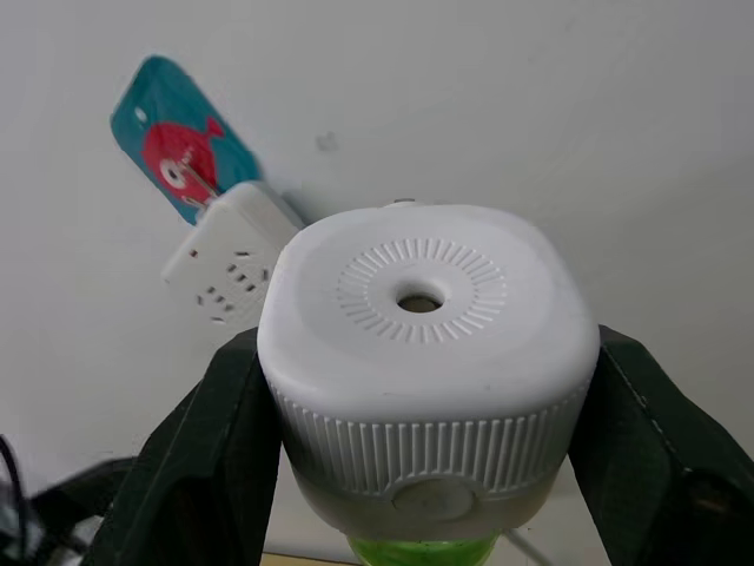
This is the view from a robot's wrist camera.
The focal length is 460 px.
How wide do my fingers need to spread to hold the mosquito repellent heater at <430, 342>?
1.9 in
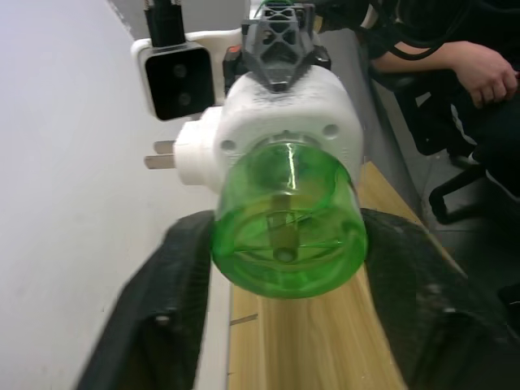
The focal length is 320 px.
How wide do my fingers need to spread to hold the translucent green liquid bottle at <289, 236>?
1.6 in
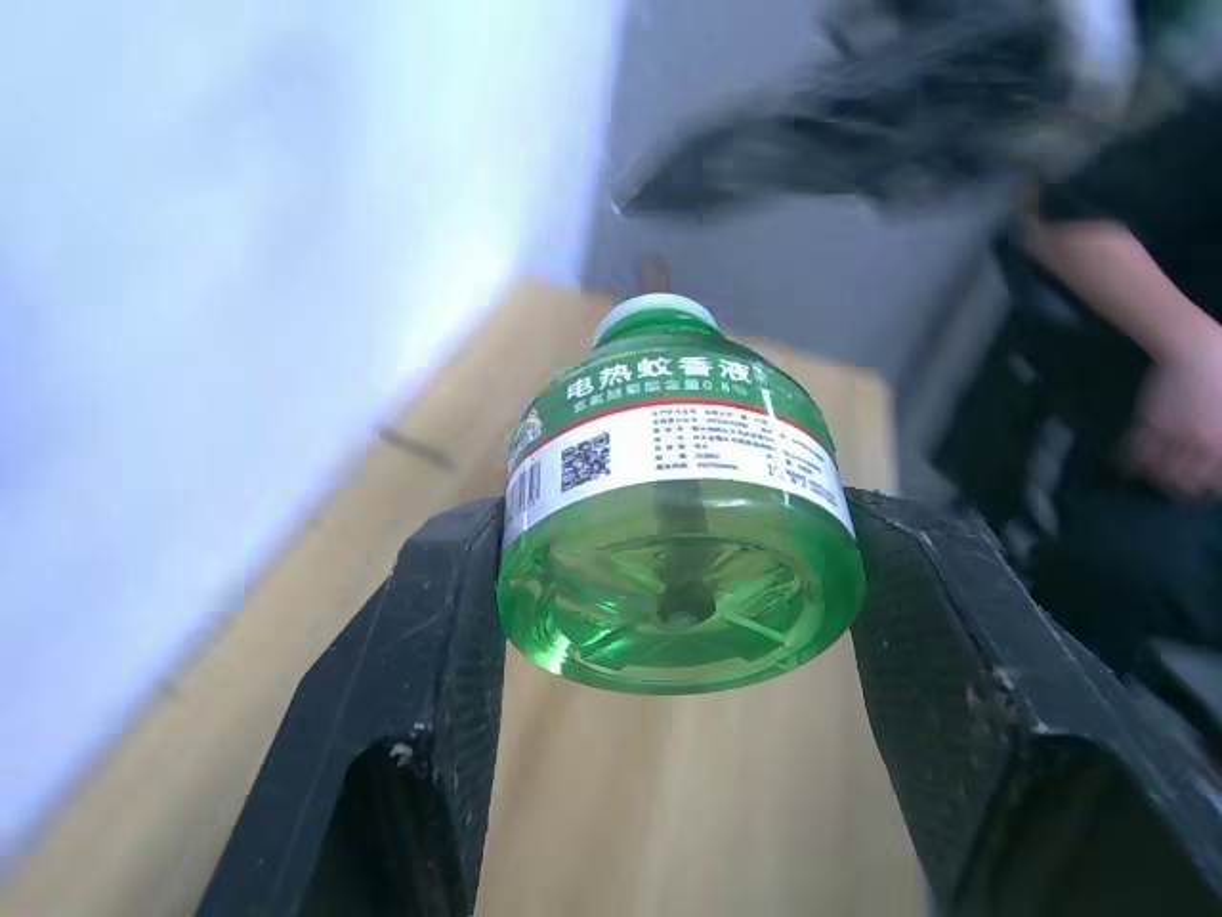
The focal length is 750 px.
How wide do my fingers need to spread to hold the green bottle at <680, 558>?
1.5 in
